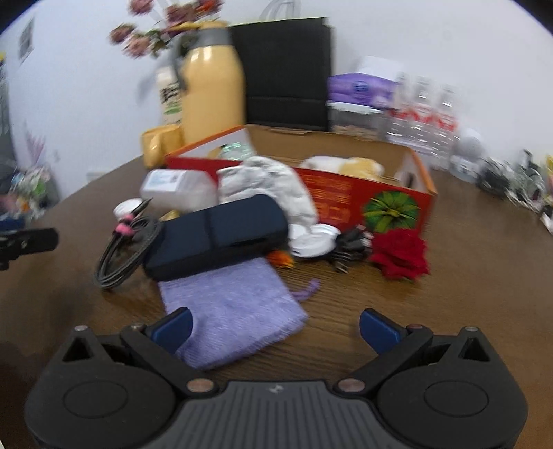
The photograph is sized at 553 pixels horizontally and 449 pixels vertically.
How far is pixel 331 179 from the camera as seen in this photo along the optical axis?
24.5 centimetres

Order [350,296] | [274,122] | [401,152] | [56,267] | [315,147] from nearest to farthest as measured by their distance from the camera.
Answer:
[350,296], [56,267], [401,152], [315,147], [274,122]

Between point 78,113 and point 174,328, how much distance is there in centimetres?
139.7

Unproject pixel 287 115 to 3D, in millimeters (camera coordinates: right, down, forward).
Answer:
(22, -306, 533)

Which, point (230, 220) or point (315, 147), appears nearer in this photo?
point (230, 220)

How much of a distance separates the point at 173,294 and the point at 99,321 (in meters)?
0.077

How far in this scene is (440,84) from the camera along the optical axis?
0.437 meters

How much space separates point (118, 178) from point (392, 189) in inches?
20.43

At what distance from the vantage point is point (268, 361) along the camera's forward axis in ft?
0.534

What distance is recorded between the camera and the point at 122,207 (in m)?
0.309

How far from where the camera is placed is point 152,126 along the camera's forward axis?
78.9cm

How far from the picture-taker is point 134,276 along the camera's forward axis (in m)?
0.226

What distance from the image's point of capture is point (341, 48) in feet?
1.563

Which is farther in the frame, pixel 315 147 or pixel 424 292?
pixel 315 147

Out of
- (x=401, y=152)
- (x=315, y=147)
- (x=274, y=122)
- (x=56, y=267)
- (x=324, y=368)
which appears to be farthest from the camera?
(x=274, y=122)

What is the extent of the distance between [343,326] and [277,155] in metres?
0.394

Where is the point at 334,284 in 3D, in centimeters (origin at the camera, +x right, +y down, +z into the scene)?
(5.0, 3.2, 22.2)

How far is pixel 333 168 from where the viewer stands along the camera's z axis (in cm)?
33.6

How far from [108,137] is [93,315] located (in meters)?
1.066

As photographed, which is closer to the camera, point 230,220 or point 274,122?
point 230,220

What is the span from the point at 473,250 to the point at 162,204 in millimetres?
393

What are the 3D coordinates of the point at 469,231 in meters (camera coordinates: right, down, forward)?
(0.281, -0.025, 0.300)

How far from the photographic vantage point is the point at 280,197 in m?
0.259
